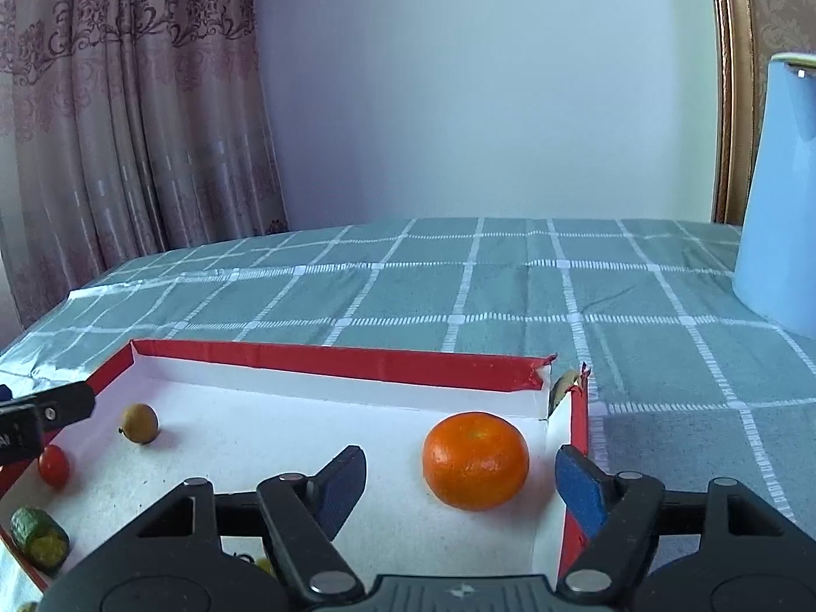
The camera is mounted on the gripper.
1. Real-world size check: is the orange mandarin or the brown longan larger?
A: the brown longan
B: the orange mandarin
B
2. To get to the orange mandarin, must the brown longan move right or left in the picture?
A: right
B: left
A
